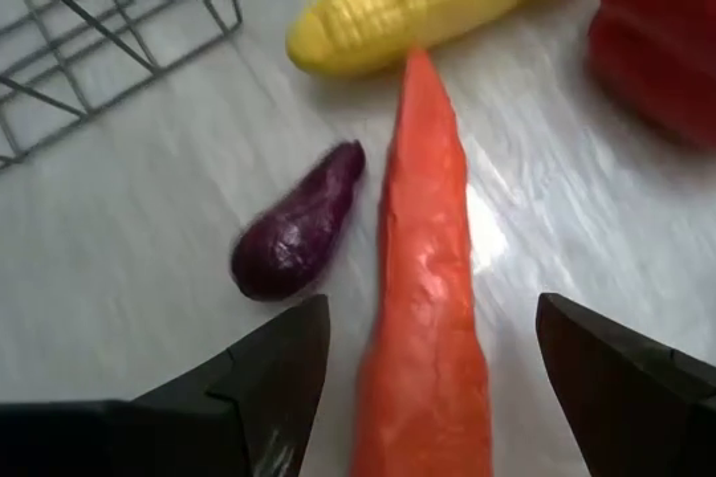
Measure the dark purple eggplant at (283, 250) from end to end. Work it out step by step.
True size ≈ 4.7 cm
Edge pixels: (240, 291), (357, 183)
Size in pixels = √((357 - 240)² + (291 - 183)²) = 159 px
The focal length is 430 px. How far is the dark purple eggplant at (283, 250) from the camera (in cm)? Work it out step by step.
Distance = focal length × true size / size in pixels = 430 × 4.7 / 159 = 12.7 cm
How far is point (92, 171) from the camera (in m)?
0.154
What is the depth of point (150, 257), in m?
0.146
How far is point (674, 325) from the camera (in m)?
0.127
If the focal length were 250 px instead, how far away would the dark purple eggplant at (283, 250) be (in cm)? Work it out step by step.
Distance = focal length × true size / size in pixels = 250 × 4.7 / 159 = 7.4 cm
